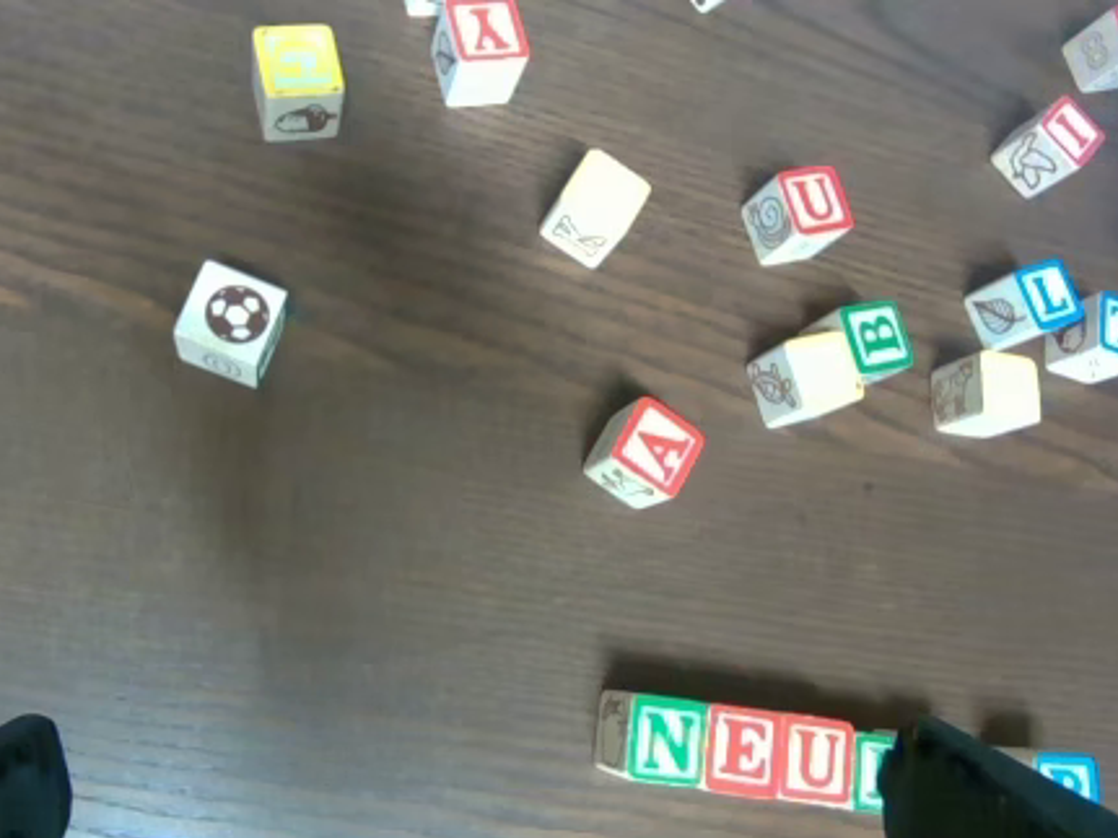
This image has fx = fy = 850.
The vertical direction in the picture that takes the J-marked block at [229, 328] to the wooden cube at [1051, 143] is up.
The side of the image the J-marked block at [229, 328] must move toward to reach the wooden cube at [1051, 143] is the right.
